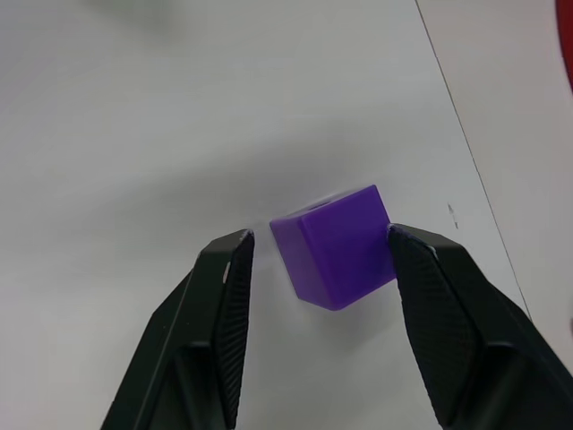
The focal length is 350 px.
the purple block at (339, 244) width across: 3.5 cm.
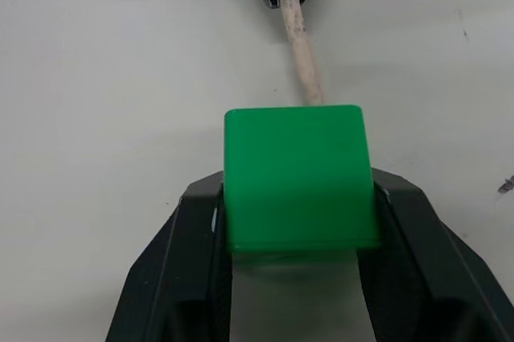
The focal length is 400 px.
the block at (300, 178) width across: 2.8 cm.
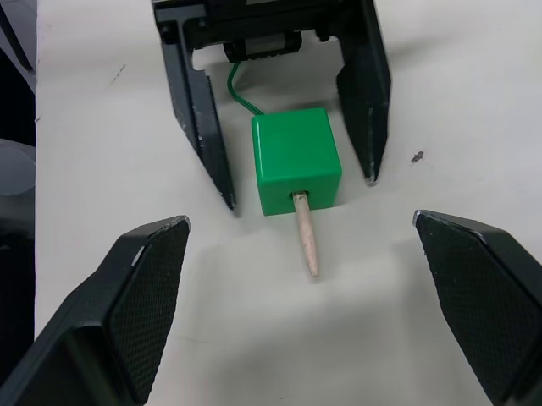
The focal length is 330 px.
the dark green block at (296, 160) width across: 2.8 cm.
